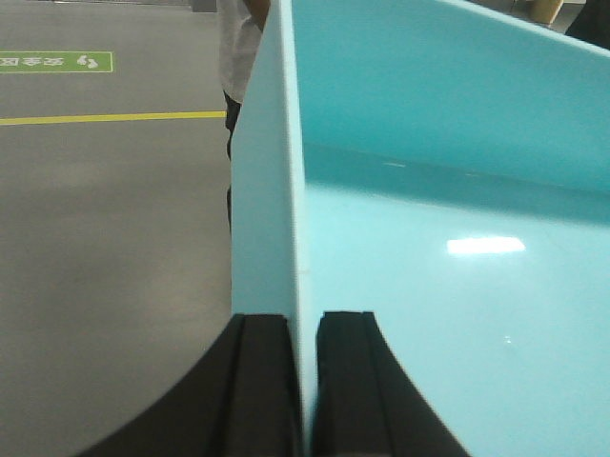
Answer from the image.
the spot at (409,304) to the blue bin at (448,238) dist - 5.0 centimetres
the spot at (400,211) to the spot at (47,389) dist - 106.9 centimetres
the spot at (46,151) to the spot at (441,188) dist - 239.2 centimetres
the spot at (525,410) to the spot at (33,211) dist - 179.3 centimetres
